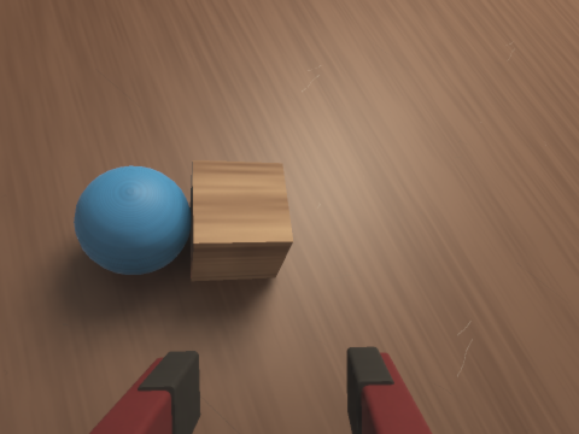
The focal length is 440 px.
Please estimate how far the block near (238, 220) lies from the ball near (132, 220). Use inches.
1.4 inches
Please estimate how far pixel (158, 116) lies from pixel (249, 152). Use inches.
1.8 inches
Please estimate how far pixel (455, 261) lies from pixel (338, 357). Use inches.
3.1 inches
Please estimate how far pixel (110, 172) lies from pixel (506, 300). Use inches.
7.1 inches
